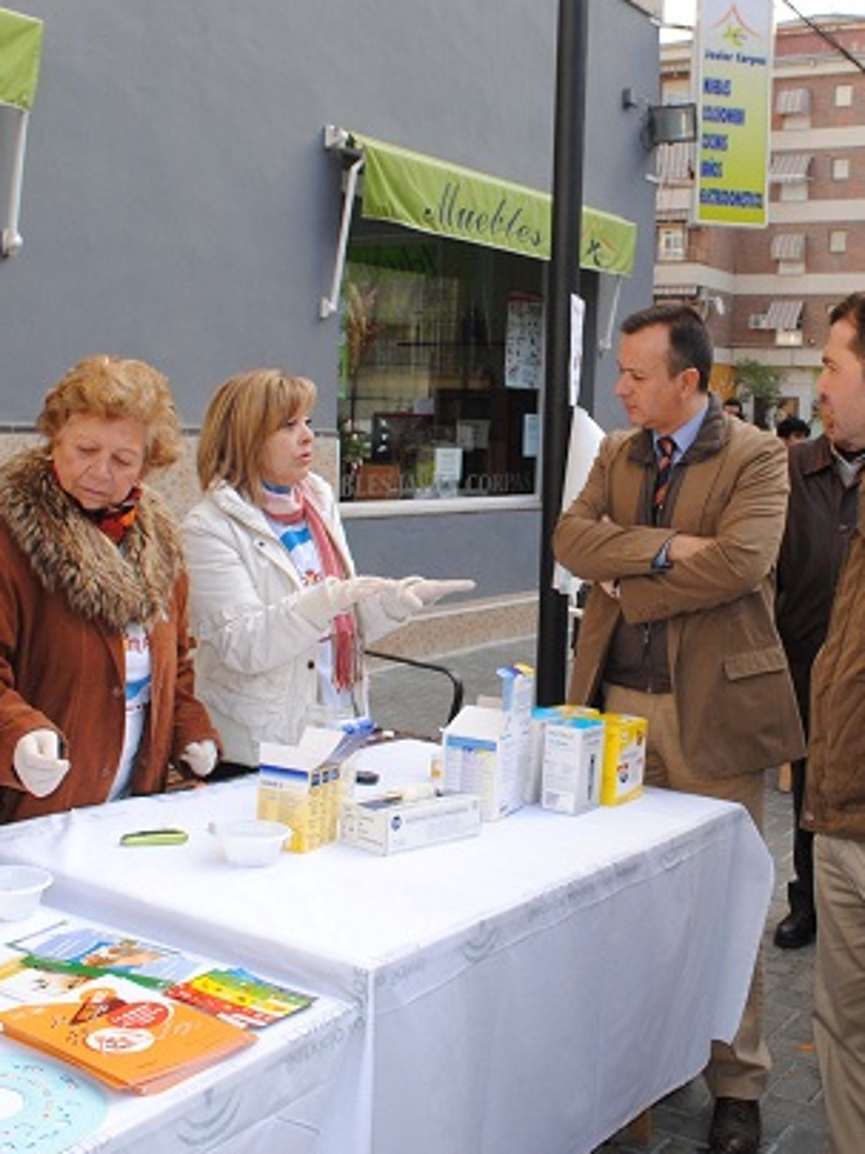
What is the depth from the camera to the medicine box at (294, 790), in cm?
282.2
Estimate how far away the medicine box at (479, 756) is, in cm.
308.2
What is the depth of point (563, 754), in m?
3.25
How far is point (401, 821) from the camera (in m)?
2.83
